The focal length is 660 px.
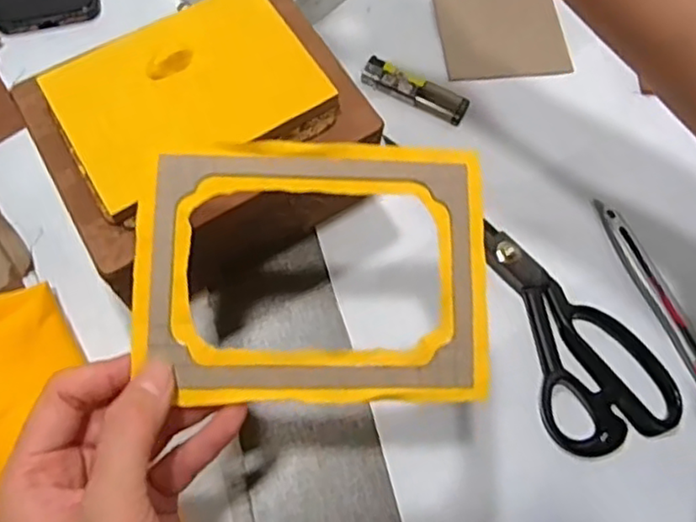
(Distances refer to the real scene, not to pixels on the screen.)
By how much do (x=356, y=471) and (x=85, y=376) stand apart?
0.628 ft

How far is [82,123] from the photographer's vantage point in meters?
0.347

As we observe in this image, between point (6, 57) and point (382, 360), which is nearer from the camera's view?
point (382, 360)

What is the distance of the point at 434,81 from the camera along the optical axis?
0.498 m

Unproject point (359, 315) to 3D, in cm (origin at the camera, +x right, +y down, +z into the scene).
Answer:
(0.6, 3.3, 43.2)

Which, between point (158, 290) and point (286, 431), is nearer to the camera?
point (158, 290)

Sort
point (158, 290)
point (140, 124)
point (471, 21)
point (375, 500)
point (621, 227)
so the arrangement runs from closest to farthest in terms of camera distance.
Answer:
1. point (158, 290)
2. point (140, 124)
3. point (375, 500)
4. point (621, 227)
5. point (471, 21)

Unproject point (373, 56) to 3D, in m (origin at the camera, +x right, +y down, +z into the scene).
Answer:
(0.019, -0.160, 0.500)

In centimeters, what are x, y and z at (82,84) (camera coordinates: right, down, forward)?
(-14.8, -9.9, 35.3)

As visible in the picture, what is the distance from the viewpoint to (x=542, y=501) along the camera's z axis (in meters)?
0.410

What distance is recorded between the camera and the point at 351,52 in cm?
50.2

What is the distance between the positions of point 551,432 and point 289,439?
0.158 metres

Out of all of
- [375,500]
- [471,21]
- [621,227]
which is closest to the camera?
[375,500]

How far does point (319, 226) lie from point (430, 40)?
18.1cm

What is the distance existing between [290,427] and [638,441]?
21.1 cm

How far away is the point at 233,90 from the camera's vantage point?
0.359 m

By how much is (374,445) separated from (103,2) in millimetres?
397

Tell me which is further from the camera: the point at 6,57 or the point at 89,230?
the point at 6,57

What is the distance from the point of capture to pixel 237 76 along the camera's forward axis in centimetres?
36.3

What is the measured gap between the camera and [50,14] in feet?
1.637

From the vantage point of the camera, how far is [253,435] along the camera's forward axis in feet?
1.362

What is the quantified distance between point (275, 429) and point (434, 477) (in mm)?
98

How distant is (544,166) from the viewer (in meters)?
0.483
